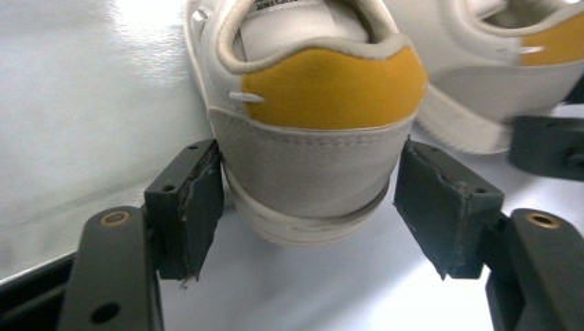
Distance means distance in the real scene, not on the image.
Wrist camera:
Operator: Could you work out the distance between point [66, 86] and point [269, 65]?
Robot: 126 millimetres
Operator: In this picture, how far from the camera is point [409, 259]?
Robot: 134 millimetres
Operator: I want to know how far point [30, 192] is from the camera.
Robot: 116 millimetres
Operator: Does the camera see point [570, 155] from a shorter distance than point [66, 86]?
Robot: Yes
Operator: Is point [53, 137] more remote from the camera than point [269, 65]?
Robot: Yes
